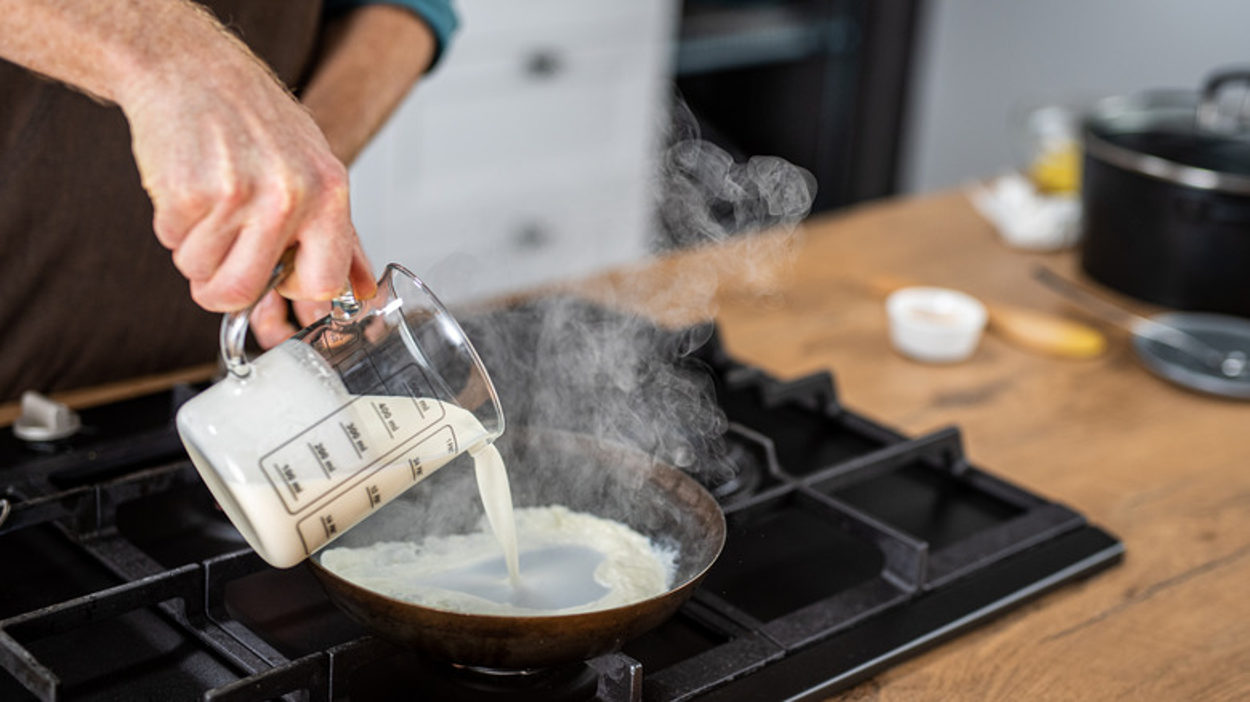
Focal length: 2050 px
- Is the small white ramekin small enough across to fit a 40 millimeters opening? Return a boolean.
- False
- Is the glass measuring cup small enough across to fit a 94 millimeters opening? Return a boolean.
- False
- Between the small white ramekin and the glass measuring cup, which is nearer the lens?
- The glass measuring cup.
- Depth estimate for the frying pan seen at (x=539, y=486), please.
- 1161 millimeters.
